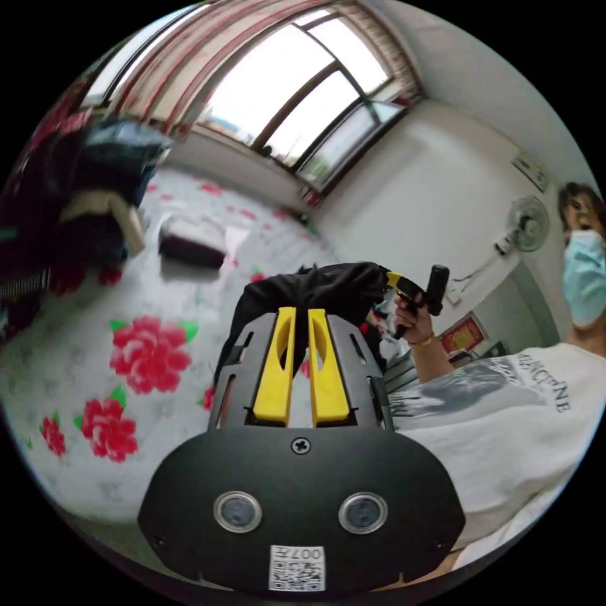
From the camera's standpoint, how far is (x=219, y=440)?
4.4 centimetres

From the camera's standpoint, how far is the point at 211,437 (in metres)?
0.045

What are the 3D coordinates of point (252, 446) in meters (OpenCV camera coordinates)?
(-0.016, 0.043, 0.044)

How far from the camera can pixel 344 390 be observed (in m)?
0.070

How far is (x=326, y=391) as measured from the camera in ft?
0.228

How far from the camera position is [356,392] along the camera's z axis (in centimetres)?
6.8

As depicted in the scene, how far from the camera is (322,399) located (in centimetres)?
6.6

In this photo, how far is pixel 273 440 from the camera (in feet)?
0.152

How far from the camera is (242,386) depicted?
0.224ft

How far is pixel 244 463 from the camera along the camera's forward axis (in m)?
0.039

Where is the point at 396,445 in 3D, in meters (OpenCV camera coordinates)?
(0.030, 0.045, 0.043)

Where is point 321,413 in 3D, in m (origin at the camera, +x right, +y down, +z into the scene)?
(0.006, 0.040, 0.061)
